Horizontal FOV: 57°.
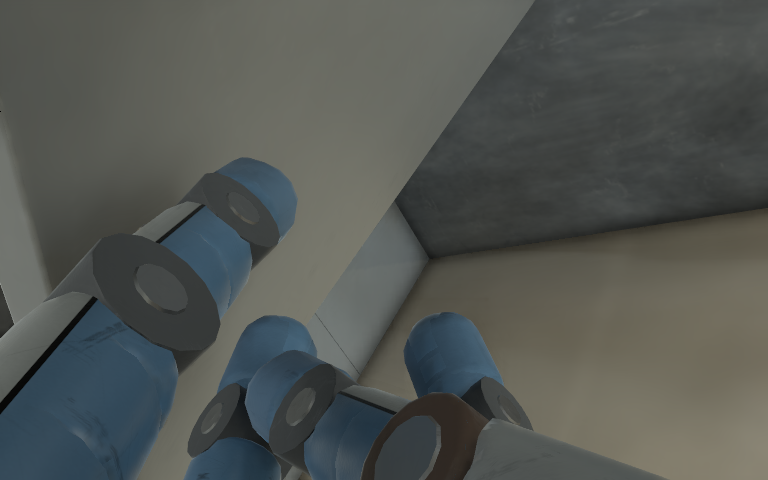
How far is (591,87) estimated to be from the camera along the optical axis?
0.950 metres

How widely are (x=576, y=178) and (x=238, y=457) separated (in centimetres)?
96.3

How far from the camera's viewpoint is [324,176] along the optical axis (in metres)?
0.343

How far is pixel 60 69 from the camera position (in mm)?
137

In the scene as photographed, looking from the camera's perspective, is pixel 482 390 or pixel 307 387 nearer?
pixel 307 387

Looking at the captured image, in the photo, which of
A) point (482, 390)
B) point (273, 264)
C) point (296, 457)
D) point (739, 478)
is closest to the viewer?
point (296, 457)

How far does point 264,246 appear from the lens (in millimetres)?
135

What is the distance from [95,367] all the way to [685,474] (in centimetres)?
73.6

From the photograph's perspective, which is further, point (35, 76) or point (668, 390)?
point (668, 390)

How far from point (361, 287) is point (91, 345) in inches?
42.24

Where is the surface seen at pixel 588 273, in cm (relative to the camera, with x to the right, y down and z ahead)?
(29.9, 4.9, 103.4)

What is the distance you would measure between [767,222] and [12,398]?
39.92 inches

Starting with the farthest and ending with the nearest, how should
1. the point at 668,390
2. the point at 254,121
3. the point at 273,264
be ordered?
the point at 668,390 → the point at 273,264 → the point at 254,121

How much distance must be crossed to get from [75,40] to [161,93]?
1.48 inches

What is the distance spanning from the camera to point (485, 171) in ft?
3.674

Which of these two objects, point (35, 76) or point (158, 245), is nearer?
point (158, 245)

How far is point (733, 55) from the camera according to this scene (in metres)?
0.845

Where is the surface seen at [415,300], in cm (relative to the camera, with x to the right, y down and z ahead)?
(5.4, 10.4, 121.7)

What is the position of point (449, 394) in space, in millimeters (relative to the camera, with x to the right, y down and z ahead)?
(9, 22, 102)

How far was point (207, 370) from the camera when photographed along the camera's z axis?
1.029ft

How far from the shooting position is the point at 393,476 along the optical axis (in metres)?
0.098

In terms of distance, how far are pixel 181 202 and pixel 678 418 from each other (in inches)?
29.17

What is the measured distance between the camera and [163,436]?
30.0 cm
